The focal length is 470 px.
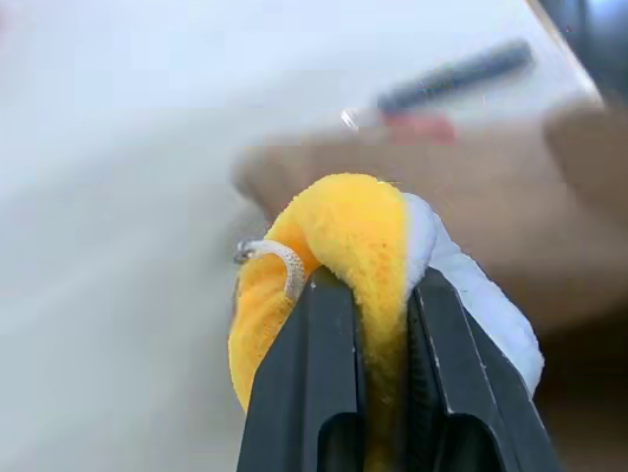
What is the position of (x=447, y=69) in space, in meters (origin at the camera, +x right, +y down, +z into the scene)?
(0.109, -0.135, 0.373)

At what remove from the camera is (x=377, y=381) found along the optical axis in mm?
70

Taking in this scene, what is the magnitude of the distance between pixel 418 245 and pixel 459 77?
32.7 cm

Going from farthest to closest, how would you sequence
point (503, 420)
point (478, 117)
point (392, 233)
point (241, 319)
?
1. point (478, 117)
2. point (241, 319)
3. point (392, 233)
4. point (503, 420)

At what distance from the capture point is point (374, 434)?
0.070 metres

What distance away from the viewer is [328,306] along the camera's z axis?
7.0 cm

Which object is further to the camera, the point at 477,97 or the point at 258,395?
the point at 477,97

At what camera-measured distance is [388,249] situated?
0.252 feet

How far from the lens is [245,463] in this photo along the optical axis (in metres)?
0.056

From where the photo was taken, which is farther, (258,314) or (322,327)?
(258,314)

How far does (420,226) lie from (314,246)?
0.020 m

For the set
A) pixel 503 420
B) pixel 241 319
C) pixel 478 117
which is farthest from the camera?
pixel 478 117

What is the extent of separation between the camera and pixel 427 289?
0.073 metres

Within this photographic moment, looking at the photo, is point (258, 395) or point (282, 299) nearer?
point (258, 395)

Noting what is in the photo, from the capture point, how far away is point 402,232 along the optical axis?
0.080 meters

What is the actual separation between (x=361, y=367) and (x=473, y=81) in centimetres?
34.8

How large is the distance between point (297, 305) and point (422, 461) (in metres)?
0.029

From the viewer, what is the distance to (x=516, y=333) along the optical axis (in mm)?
86

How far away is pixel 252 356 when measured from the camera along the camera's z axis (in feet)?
0.324

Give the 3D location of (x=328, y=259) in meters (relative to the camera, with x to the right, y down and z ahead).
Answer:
(0.003, 0.004, 0.081)

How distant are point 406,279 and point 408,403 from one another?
0.019 m

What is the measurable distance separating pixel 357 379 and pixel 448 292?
0.022 meters

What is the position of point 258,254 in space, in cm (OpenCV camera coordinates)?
(-1.3, 0.5, 11.2)
